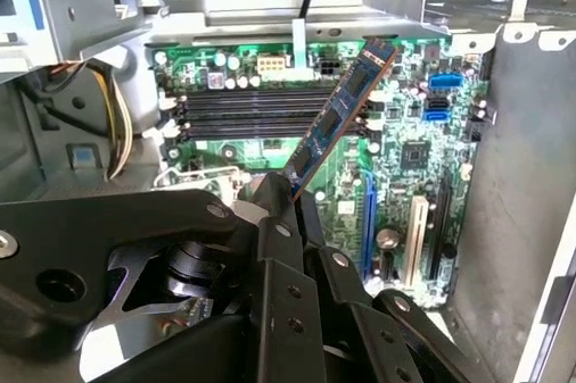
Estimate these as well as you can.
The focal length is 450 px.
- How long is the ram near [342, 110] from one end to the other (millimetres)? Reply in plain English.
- The real-world length of the ram near [342, 110] comes to approximately 54 mm.
